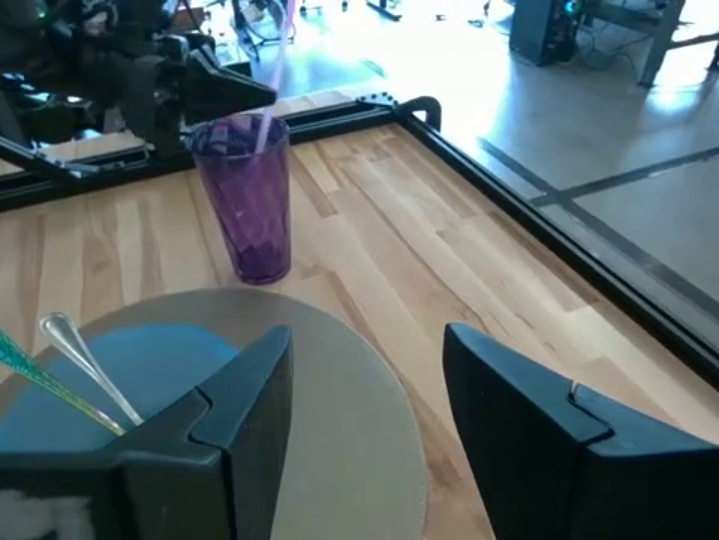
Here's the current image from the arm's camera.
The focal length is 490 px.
How much farther than point 531,399 is point 244,318 from the camera in cm? Number only. Answer: 40.4
Is point 539,372 at less than 20 cm from the camera? Answer: yes
Has point 405,257 got more than 30 cm of space between it and the camera? Answer: yes
Calculate the distance from point 451,498 to point 541,222. Use cm. Number only. Answer: 33.1
